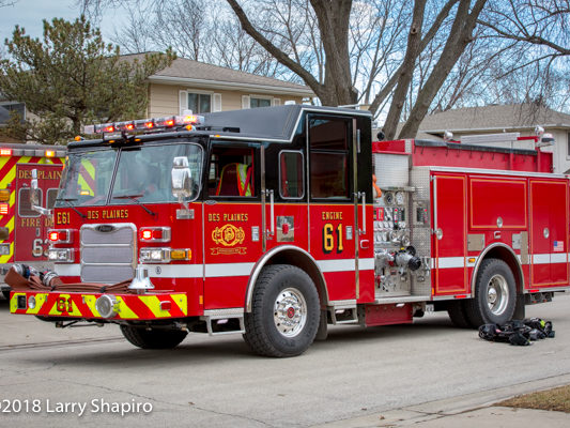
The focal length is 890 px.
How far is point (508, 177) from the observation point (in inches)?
539

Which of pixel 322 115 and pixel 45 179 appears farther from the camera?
pixel 45 179

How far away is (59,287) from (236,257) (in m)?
2.08

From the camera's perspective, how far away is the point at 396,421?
7.15 meters

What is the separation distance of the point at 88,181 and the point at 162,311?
220cm

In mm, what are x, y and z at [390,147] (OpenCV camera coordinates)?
(1531, -966, 12780)

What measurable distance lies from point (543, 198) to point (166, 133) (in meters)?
7.06

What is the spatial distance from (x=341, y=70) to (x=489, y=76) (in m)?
7.51

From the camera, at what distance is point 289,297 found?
10492 mm

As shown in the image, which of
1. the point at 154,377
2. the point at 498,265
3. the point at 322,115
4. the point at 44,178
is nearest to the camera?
the point at 154,377

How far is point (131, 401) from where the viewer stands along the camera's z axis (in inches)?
311

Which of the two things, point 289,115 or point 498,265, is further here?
point 498,265

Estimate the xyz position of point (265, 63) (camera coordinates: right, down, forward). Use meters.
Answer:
(-1.03, -8.04, 47.39)

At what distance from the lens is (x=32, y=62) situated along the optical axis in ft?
74.8

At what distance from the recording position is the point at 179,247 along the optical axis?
9.58m

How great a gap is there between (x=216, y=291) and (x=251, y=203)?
3.67ft

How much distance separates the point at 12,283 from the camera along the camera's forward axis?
34.3 ft

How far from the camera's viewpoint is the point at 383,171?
40.4 ft

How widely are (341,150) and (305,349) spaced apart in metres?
2.58

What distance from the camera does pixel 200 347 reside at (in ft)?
38.9

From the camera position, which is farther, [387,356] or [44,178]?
[44,178]

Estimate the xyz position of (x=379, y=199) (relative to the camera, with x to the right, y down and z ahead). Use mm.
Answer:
(1296, -199, 12173)

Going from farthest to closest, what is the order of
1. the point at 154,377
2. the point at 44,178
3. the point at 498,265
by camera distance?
1. the point at 44,178
2. the point at 498,265
3. the point at 154,377
